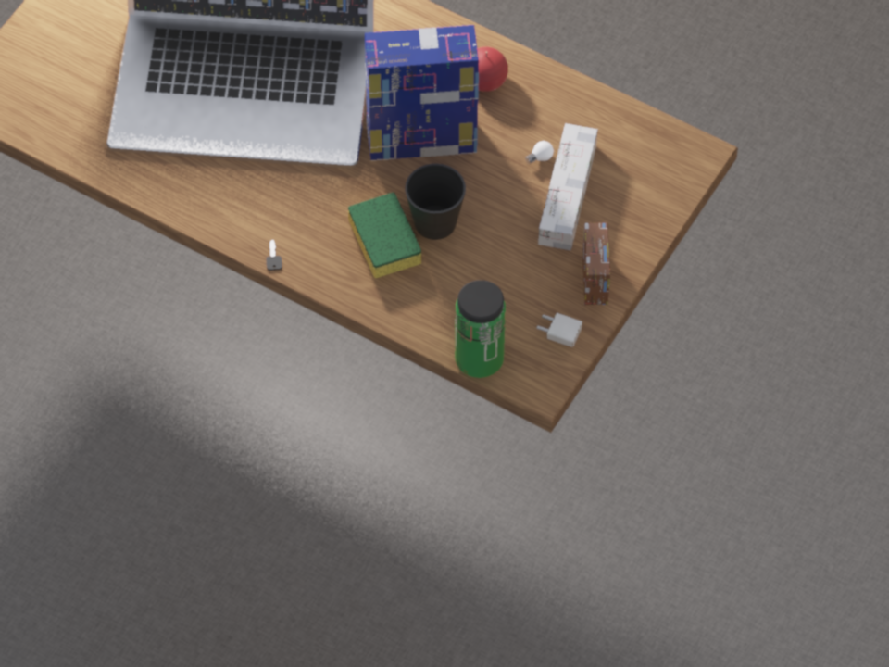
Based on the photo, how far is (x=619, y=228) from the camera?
4.502 metres

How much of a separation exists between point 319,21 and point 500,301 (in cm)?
61.1

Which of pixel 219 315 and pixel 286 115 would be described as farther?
pixel 219 315

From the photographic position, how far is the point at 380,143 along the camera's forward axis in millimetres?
4526

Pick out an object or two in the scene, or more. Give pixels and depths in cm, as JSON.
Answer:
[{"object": "box", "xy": [421, 92], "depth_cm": 443.8}]

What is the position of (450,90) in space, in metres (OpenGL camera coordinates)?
(0.008, 0.324, -4.441)

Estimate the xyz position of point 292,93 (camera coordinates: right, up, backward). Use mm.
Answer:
(-211, 332, -4606)

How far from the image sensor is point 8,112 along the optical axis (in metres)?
4.602

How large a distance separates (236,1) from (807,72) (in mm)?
1491

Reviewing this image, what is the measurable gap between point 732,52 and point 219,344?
106.9cm

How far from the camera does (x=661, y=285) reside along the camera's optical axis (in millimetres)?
5573

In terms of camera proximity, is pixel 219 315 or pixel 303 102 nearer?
pixel 303 102

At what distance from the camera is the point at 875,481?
211.49 inches

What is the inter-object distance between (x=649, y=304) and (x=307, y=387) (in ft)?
1.935

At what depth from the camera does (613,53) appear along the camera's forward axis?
5835 millimetres

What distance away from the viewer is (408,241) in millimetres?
4452

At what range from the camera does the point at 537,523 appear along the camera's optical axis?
532.6 centimetres

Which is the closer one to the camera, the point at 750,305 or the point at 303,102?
the point at 303,102
